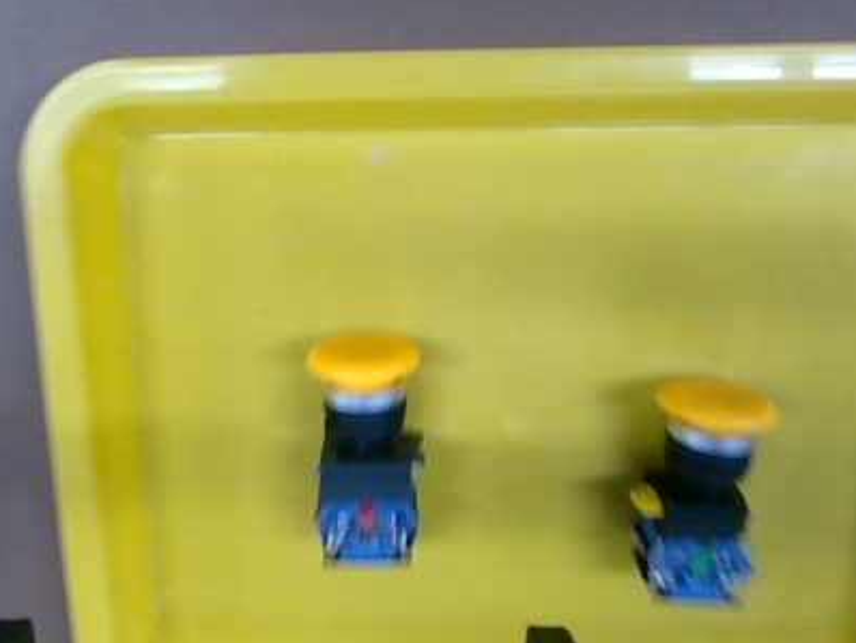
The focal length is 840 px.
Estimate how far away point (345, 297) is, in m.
0.306
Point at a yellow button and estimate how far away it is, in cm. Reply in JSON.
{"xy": [373, 360], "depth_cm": 28.6}
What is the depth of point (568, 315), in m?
0.303
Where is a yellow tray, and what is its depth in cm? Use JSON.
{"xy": [583, 224], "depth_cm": 29.5}
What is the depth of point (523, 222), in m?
0.296
